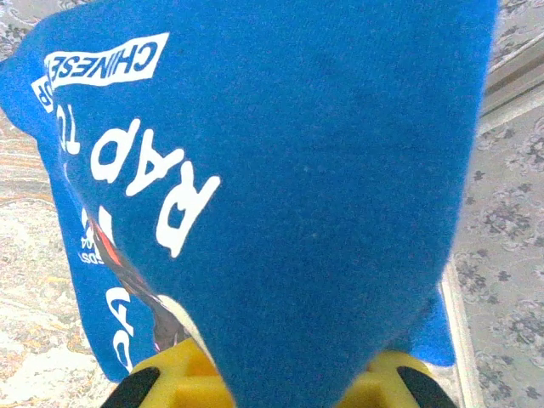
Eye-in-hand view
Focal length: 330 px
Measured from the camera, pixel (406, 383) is 0.058 meters away.
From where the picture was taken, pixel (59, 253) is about 0.247 meters away.
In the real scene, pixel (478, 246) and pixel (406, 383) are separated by 0.395 meters, point to point.
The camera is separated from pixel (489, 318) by 0.374 meters.
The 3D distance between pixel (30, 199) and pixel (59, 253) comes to 0.048 meters.
